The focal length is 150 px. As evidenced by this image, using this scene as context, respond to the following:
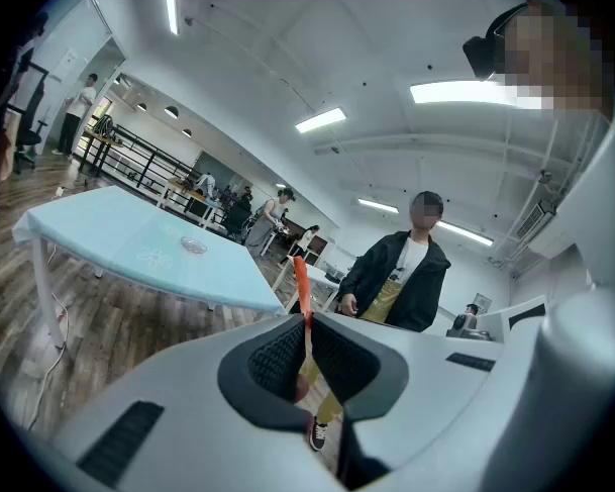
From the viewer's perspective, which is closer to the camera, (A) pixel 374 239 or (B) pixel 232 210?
(B) pixel 232 210

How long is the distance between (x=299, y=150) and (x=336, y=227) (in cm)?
310.9

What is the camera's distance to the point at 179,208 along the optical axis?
2.67 metres

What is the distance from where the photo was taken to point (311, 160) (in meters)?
4.03

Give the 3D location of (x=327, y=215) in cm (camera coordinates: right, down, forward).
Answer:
(69.2, -103.5, 511.2)

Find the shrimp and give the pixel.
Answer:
(302, 278)

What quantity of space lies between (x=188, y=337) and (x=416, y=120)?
367.5cm

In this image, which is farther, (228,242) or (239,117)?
(239,117)

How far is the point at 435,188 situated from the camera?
248.0 cm

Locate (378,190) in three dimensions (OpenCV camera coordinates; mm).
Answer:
(1996, -1555, 3933)

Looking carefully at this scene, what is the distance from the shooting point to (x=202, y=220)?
3038 millimetres

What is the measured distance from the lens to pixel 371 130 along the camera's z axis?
2.32 m

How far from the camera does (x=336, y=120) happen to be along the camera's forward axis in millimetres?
1757

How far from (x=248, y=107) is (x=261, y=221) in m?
2.79

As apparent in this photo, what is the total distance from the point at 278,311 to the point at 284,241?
5051mm

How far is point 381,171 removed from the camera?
3.17 meters

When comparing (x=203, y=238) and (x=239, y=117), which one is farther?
(x=239, y=117)

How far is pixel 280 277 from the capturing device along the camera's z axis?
2234 mm
